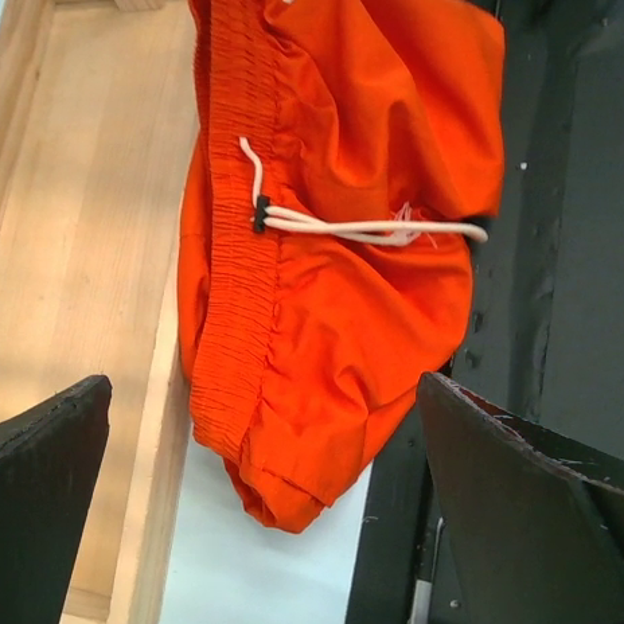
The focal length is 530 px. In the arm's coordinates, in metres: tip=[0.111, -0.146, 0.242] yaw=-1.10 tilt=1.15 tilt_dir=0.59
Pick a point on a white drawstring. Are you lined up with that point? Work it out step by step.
White drawstring: pixel (281, 218)
Where the gripper would land if lowered vertically: (342, 428)
Gap right in the image ≈ -0.033 m
Gap up in the image ≈ 0.137 m
Image right, in the arm's axes = (cos(yaw), sin(yaw)) = (cos(-1.10), sin(-1.10)) = (0.454, -0.891)
Image up, in the arm's axes = (-sin(yaw), cos(yaw)) = (0.891, 0.454)
Move = gap right · image right + gap up · image up = -0.033 · (0.454, -0.891) + 0.137 · (0.891, 0.454) = (0.107, 0.092) m
New position = tip + move = (0.111, -0.146) + (0.107, 0.092) = (0.218, -0.054) m
Distance to move = √(0.107² + 0.092²) = 0.141 m
Lined up (within 0.02 m)? 0.141 ≥ 0.02, so no
